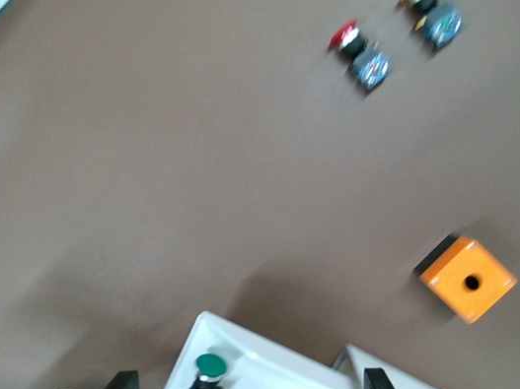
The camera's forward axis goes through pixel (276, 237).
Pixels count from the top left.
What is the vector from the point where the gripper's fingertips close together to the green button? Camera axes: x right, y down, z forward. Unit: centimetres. (-6.6, 9.1, 28.7)
